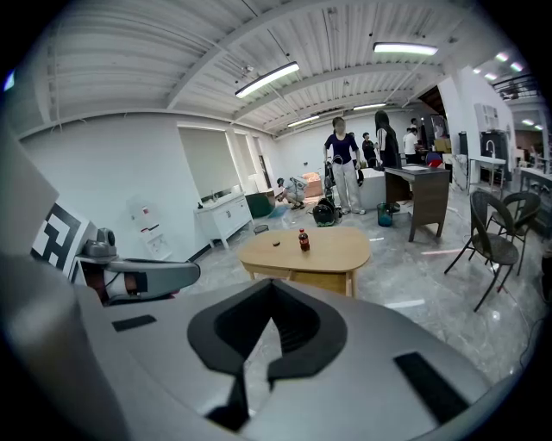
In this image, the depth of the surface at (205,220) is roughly 212.4 centimeters.
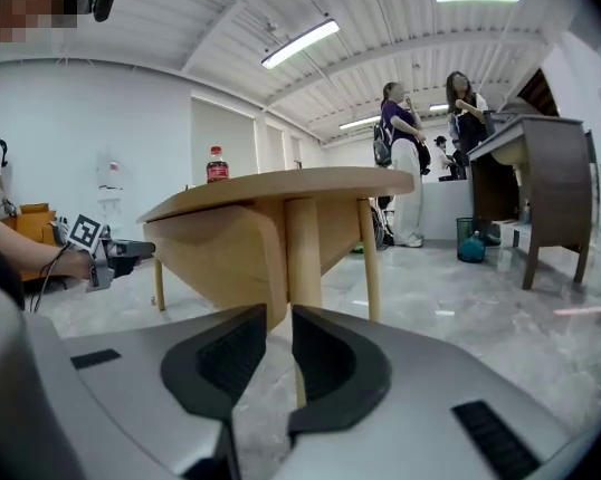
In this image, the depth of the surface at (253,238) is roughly 11.7 centimeters.
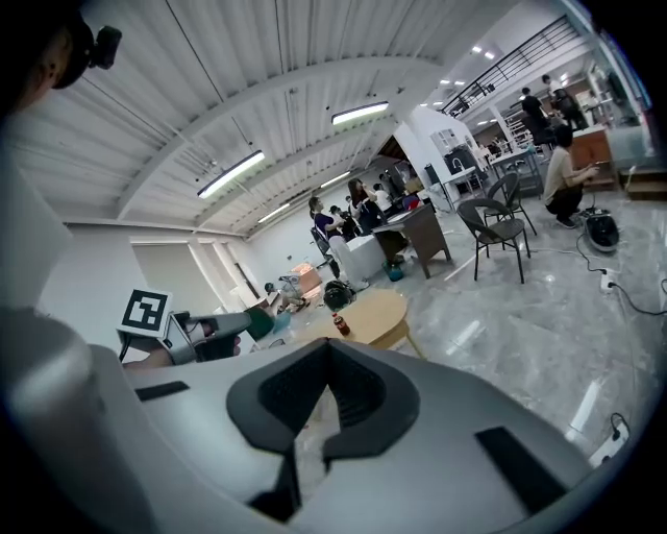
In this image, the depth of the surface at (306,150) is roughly 291.0 centimeters.
